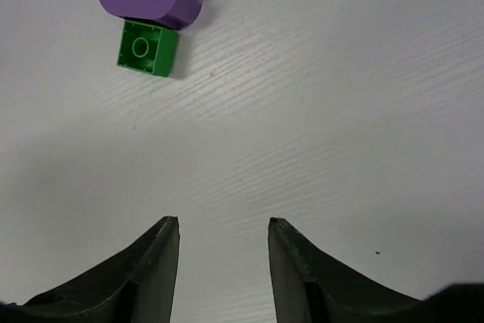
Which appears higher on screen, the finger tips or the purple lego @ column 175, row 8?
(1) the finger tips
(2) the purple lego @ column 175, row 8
(2) the purple lego @ column 175, row 8

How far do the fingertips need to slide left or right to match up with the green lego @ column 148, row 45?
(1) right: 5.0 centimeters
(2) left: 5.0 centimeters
(2) left: 5.0 centimeters

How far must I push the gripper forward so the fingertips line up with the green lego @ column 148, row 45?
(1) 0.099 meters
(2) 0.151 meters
(2) 0.151 meters

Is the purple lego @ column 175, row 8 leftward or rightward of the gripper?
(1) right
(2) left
(2) left

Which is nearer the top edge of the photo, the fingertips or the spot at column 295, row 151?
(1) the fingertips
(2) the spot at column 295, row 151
(2) the spot at column 295, row 151

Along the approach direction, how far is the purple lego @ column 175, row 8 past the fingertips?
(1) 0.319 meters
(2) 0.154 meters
(2) 0.154 meters

